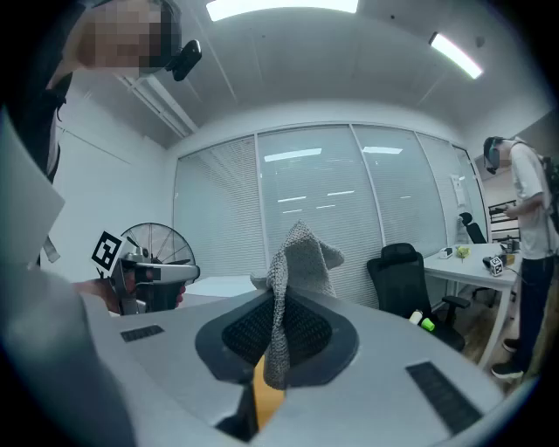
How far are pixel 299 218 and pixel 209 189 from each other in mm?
978

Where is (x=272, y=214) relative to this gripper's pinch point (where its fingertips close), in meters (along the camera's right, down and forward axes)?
(-0.057, -0.128, 1.070)

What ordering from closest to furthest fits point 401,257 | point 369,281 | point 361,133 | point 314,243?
point 314,243, point 401,257, point 369,281, point 361,133

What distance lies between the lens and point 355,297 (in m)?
1.005

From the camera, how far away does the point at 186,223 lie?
125.8cm

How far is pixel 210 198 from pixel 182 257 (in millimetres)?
634

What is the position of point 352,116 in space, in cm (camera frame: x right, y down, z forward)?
(86.0, -126.4, 120.1)

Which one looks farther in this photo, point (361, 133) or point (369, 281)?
point (361, 133)

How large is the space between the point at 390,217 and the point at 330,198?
24.84 inches

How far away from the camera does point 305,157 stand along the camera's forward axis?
1.208 meters

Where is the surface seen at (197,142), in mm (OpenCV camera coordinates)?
(-1035, -1008, 1355)

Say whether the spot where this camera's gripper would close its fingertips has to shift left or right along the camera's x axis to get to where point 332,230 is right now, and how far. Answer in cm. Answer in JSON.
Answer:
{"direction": "right", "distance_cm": 46.4}

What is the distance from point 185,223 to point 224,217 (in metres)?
0.491

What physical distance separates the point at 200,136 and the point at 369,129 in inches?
81.30

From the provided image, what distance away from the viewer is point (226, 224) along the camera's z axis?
1205 millimetres

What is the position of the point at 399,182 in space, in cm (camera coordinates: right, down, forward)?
(124.7, -42.5, 106.6)

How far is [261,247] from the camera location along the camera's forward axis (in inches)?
45.25

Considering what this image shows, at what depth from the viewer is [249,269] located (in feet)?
3.724

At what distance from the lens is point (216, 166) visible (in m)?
1.300

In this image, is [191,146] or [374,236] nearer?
[374,236]

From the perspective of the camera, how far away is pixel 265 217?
3.872 feet

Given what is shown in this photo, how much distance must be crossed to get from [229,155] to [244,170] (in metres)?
0.284

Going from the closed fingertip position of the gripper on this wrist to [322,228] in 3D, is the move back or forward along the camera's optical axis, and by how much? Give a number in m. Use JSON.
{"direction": "forward", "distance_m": 1.011}

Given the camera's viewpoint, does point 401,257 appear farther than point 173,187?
No

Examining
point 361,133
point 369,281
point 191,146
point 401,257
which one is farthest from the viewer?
point 191,146

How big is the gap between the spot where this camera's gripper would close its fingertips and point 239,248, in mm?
1134

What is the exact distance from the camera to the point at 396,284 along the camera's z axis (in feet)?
2.559
